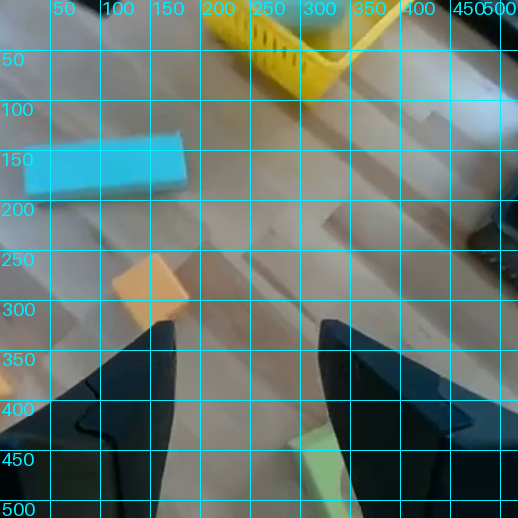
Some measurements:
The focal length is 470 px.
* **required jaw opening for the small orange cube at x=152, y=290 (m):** 0.03
